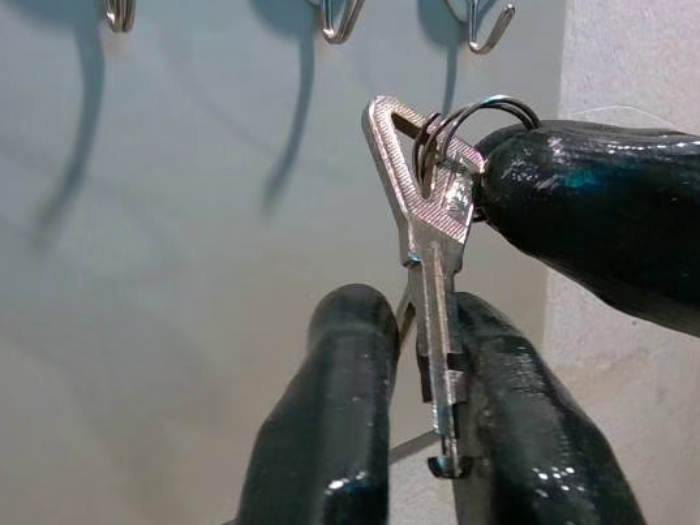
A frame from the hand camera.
<question>Which one is closer up, the surface at column 52, row 349 or the key at pixel column 430, row 265?</question>
<answer>key at pixel column 430, row 265</answer>
<question>Distance from the surface at column 389, row 196 to the surface at column 145, row 93? (Unit: m) Digits only.</question>
<answer>0.09</answer>
<question>Find the distance between the surface at column 85, row 276 and the camera. (Unit: m) Digits only.</question>
<answer>0.14</answer>
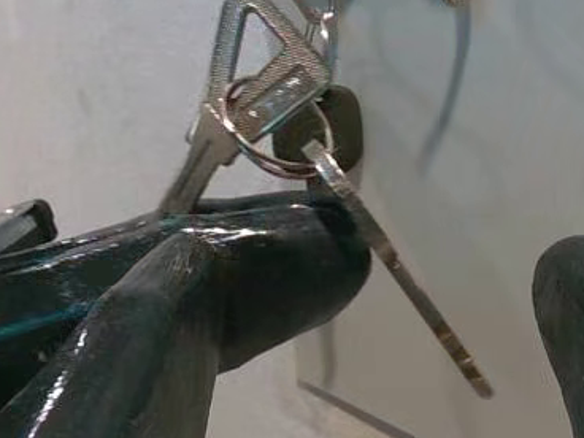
<question>Which one is closer up, the keys at pixel column 257, row 92 or the surface at column 391, row 146?</question>
<answer>keys at pixel column 257, row 92</answer>
<question>Distance from the surface at column 351, row 381 to the keys at pixel column 257, row 92? (Unit: m) Digits only.</question>
<answer>0.20</answer>
<question>Find the distance between the surface at column 0, row 51 and the camera. (Unit: m) Digits only.</question>
<answer>0.65</answer>
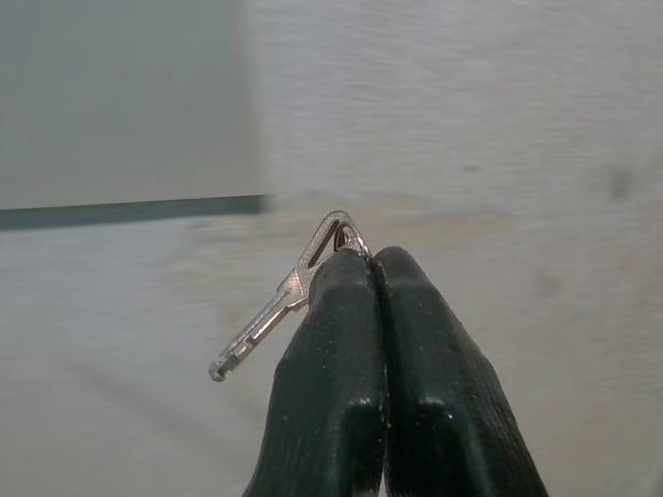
<question>Distance from the surface at column 645, row 17 to the surface at column 386, row 40? (Unit: m) Digits only.</question>
<answer>0.13</answer>
<question>Find the distance between the surface at column 394, row 22 and the camera. (Unit: m) Digits only.</question>
<answer>0.20</answer>
